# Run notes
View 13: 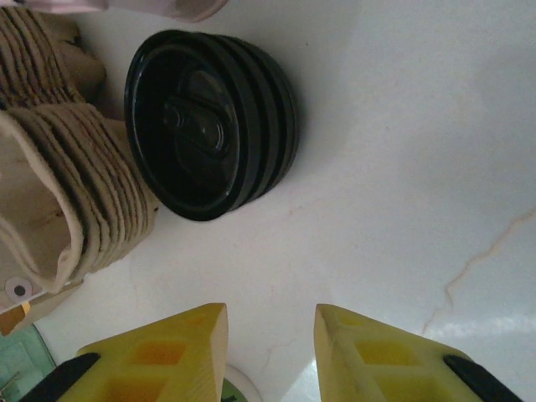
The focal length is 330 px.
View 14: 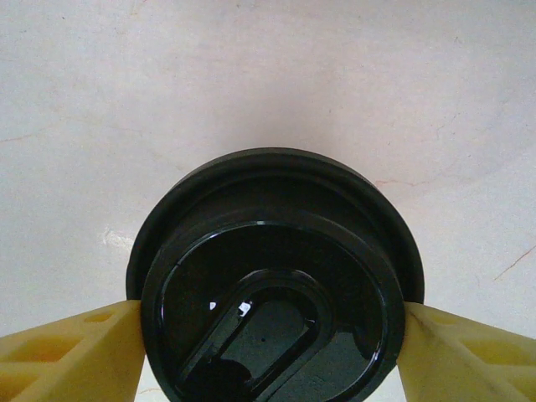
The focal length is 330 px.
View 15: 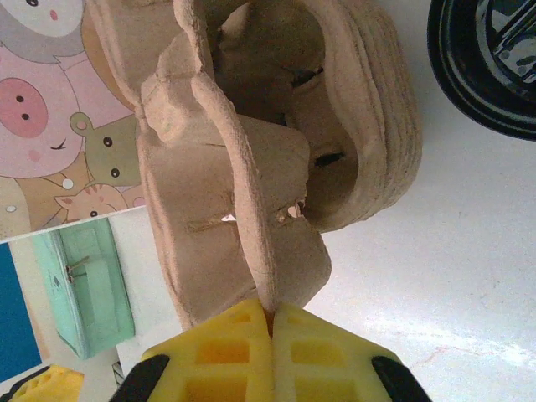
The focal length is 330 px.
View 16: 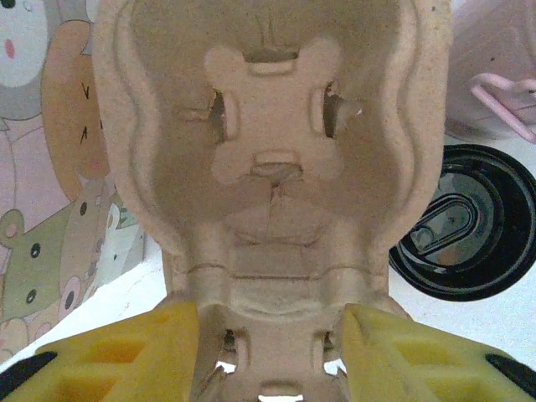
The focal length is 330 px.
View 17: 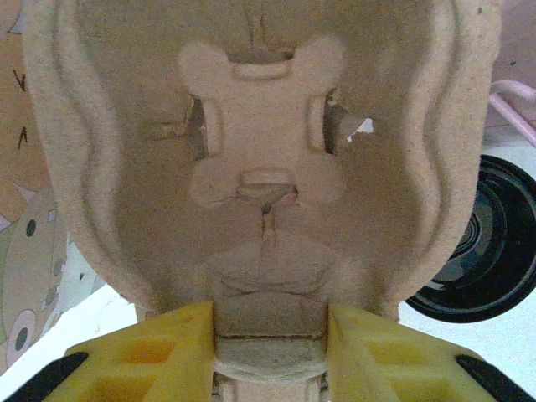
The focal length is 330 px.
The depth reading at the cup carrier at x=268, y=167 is 4 inches.
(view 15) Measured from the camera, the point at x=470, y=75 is 5 inches away.
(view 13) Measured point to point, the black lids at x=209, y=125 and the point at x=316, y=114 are 2 inches apart.
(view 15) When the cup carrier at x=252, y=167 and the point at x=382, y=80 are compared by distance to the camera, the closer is the cup carrier at x=252, y=167.
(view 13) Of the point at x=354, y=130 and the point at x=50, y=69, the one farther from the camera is the point at x=50, y=69.
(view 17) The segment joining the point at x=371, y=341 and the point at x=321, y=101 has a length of 3 inches.
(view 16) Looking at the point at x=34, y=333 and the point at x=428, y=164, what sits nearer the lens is the point at x=428, y=164.
